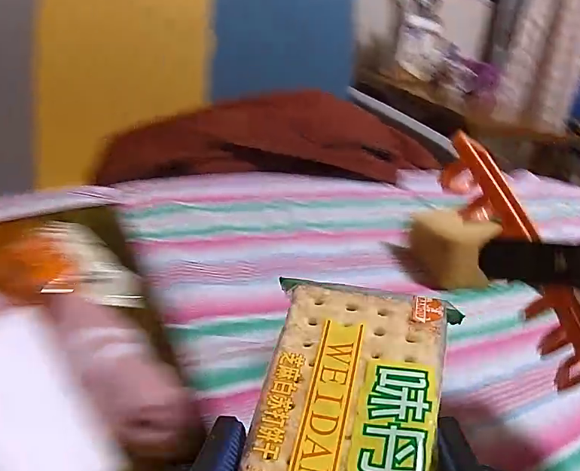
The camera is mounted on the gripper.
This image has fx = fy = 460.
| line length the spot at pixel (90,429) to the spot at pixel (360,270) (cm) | 27.6 |
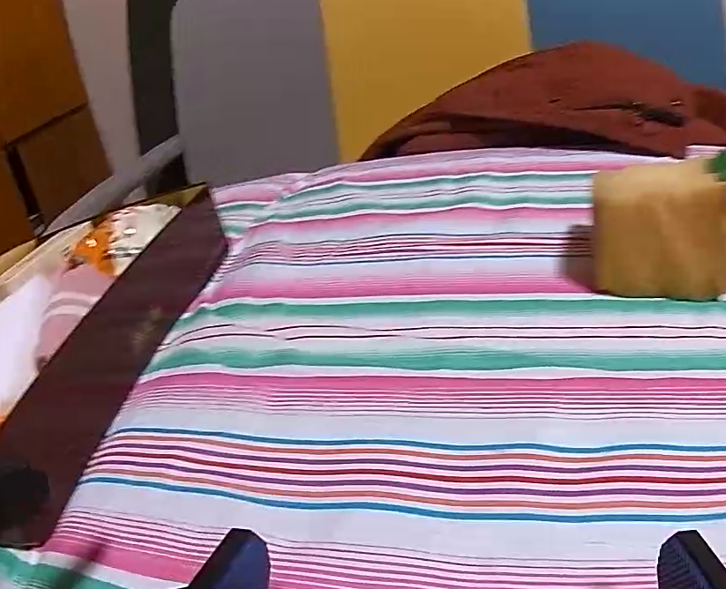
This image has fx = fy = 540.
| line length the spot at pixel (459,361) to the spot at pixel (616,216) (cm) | 10.2 |
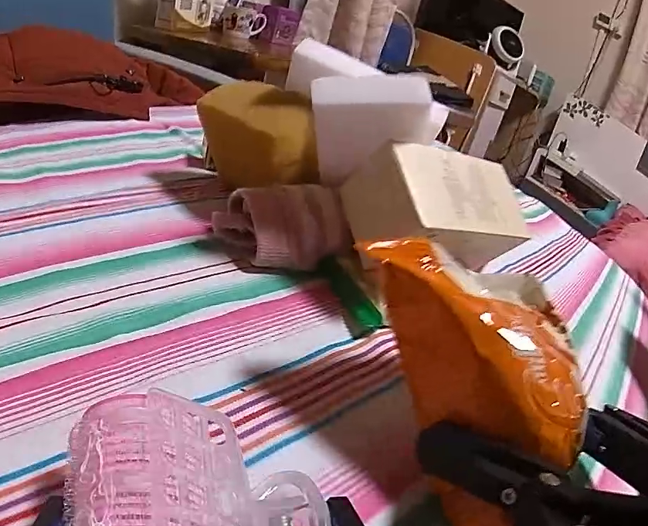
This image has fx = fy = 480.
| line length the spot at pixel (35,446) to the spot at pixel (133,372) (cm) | 4.9 |
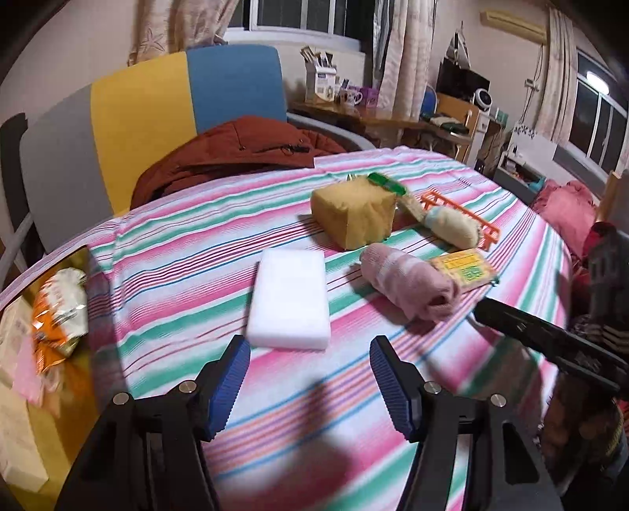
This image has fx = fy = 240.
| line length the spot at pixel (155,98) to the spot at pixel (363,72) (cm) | 126.8 |
